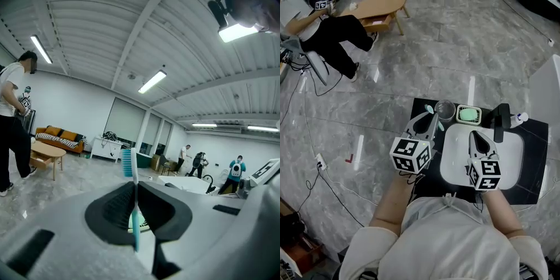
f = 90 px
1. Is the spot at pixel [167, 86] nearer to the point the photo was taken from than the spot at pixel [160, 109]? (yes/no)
yes
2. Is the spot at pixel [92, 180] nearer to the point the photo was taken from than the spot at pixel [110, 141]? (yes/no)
yes
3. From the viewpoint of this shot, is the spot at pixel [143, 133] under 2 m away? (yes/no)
no
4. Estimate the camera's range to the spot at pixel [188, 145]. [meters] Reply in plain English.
Roughly 4.18 m.
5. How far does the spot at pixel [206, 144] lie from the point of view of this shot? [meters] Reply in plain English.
Around 4.21 m.
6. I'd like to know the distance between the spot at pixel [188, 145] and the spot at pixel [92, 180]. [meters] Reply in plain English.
Approximately 4.41 m.
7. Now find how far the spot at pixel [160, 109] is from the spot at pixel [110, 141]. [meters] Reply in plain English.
It comes to 2.95 m.
